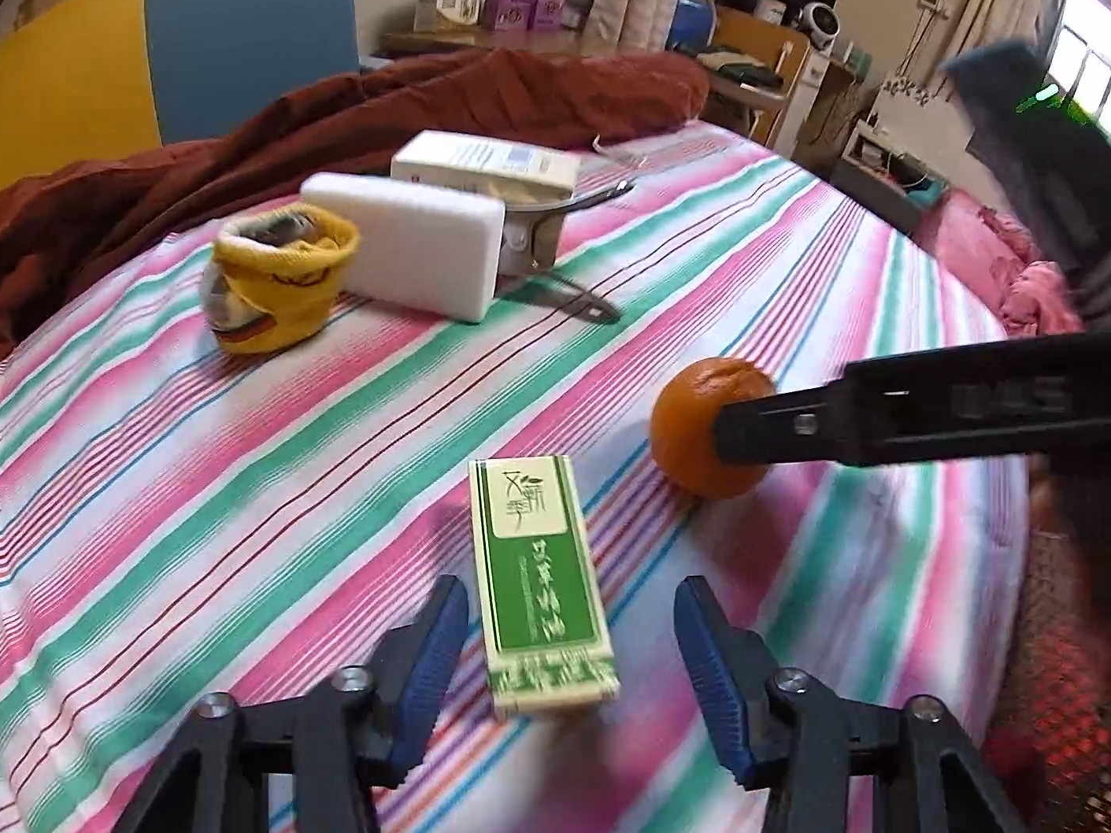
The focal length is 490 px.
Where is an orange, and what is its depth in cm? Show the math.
Position in the image: (684, 413)
Opposite edges: (704, 497), (717, 357)
Apparent size = sqrt((717 - 704)**2 + (497 - 357)**2) = 141 px
Actual size ~ 4.8 cm
Distance from the camera = focal length * actual size / apparent size = 490 * 4.8 / 141 = 16.7 cm
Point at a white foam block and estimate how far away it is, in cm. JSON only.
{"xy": [431, 242], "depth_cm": 18.4}
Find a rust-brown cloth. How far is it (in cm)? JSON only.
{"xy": [549, 97], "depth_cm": 31.2}
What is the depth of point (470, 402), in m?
0.187
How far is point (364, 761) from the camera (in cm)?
6.0
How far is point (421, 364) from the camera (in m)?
0.195
